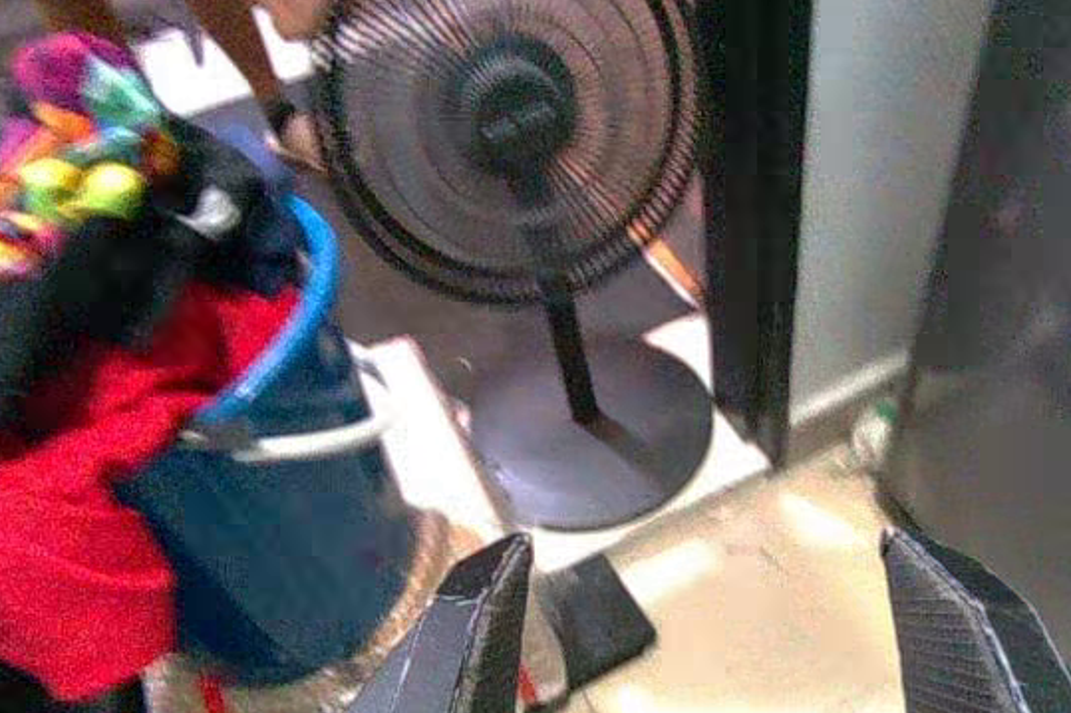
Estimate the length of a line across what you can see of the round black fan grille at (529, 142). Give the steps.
Actual size ≈ 32.0 cm
Opposite edges: (322, 142), (694, 142)
Size in the image = 694 - 322 = 372 px
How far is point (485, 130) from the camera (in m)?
0.662
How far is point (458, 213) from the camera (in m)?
0.709
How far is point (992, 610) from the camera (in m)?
0.086
